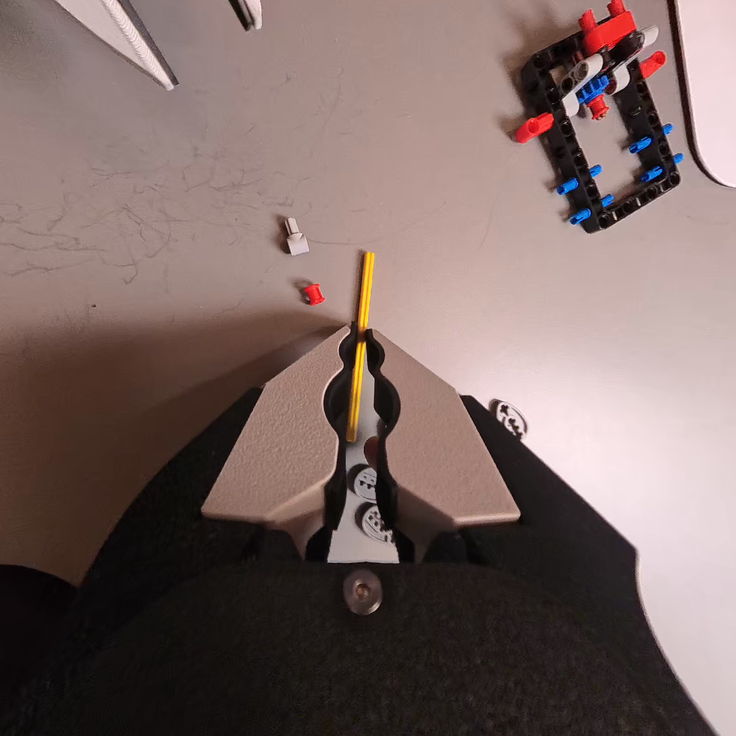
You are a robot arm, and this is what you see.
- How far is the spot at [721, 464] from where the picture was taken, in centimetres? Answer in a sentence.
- The camera sees the spot at [721, 464] at a depth of 19.8 cm.
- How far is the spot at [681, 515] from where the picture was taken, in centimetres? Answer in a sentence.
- Looking through the camera, the spot at [681, 515] is about 19.5 cm away.
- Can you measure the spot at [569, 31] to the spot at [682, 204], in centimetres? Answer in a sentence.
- The spot at [569, 31] and the spot at [682, 204] are 10.8 cm apart.
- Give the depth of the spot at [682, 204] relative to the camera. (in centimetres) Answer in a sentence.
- The camera is separated from the spot at [682, 204] by 18.1 cm.
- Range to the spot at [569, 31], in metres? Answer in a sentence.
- From the lens, the spot at [569, 31] is about 0.163 m away.
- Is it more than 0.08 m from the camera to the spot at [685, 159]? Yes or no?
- yes
